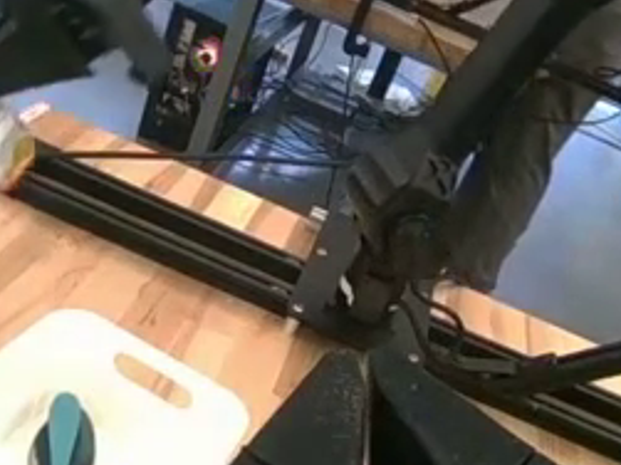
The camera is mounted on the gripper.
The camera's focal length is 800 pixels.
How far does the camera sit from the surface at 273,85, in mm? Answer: 2969 millimetres
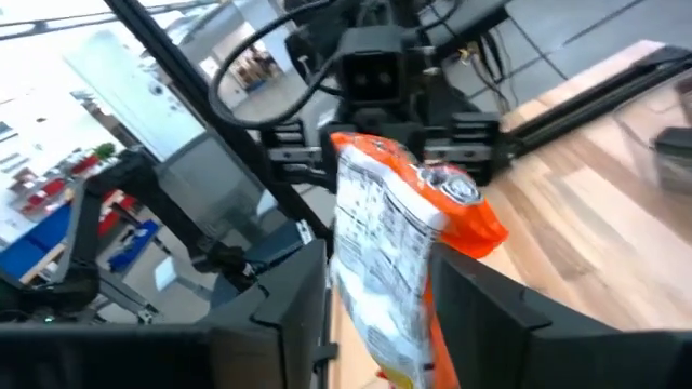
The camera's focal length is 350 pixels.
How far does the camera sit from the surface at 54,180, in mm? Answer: 3795 millimetres
